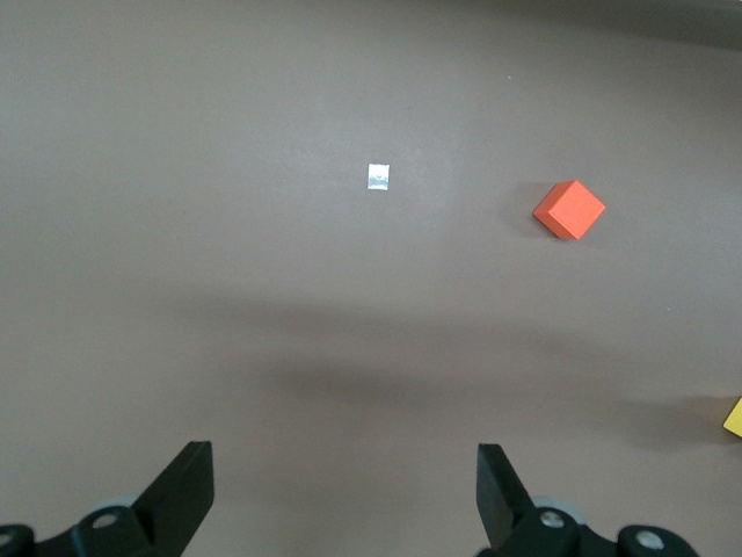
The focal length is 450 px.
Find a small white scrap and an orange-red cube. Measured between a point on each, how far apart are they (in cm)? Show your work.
Small white scrap: pixel (377, 171), depth ≈ 54.1 cm
Orange-red cube: pixel (570, 208), depth ≈ 50.8 cm
Offset across the image ≈ 22.5 cm
Depth offset = 54.1 - 50.8 = 3.3 cm
Distance = √(offset across the image² + depth offset²) = √(22.5² + 3.3²) = 22.7 cm
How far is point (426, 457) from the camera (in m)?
0.59
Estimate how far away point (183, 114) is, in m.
0.52
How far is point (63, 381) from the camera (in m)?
0.56
